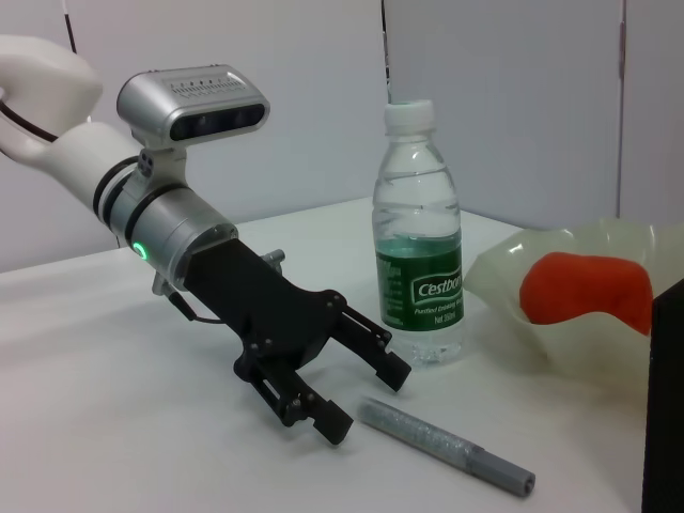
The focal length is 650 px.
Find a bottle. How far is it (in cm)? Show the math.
Position in the image: (417, 213)
Opposite edges: (412, 102), (421, 366)
Span in the image = sqrt((421 - 412)^2 + (366 - 102)^2) = 264 px
Physical span ≈ 17.7 cm
Depth = focal length * physical span / span in the image = 650 * 17.7 / 264 = 43.6 cm
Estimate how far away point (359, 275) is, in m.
0.643
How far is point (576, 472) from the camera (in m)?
0.329
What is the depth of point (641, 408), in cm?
37.6
